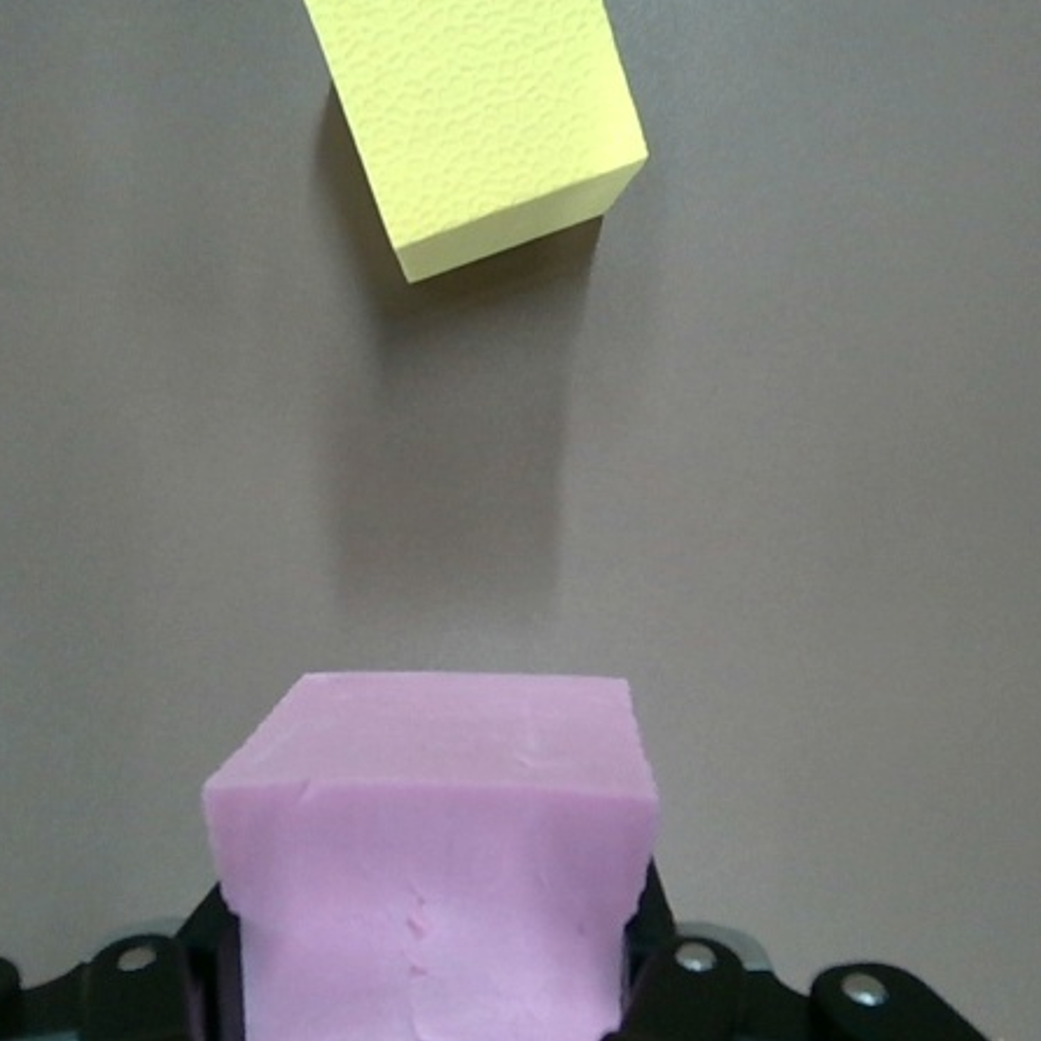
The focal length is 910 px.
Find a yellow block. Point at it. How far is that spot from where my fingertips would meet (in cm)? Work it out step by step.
Where the fingertips would meet: at (447, 907), depth: about 16.4 cm
Yellow block: at (488, 110), depth: about 19.5 cm
Ahead = object depth - fingertip depth = 19.5 - 16.4 = 3.1 cm
Right of the fingertips: about 0.7 cm
Down from the fingertips: about -16.1 cm
Straight-line distance = sqrt(ahead^2 + right^2 + down^2) = sqrt(3.1^2 + 0.7^2 + (-16.1)^2) = 16.4 cm
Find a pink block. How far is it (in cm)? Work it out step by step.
Pixel: (432, 836)
Edge pixels: (225, 893), (638, 893)
Size in the image = 638 - 225 = 413 px
Actual size: about 5.8 cm
Distance = focal length * actual size / size in the image = 910 * 5.8 / 413 = 12.8 cm
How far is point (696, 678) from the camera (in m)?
0.286
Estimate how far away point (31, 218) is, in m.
0.252
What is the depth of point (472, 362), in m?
0.265
